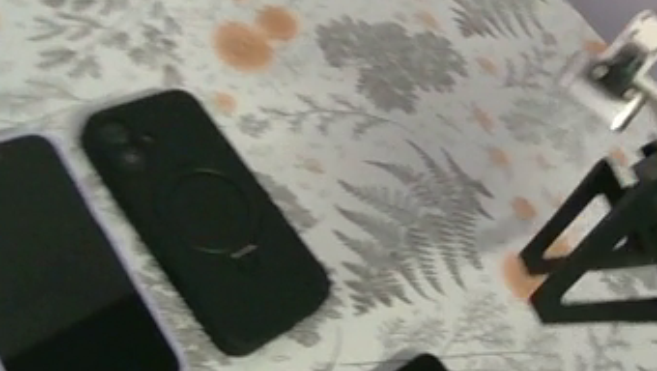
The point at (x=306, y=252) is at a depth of 464 millimetres.
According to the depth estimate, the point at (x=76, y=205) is 415 millimetres from the camera.
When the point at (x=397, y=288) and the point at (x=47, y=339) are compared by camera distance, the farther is the point at (x=397, y=288).
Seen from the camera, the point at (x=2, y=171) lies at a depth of 410 millimetres.
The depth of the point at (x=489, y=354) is 494 millimetres.
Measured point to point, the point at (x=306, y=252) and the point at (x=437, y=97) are 197 millimetres apart.
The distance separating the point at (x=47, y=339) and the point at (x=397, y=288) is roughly 198 millimetres.
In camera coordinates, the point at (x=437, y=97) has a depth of 606 millimetres.
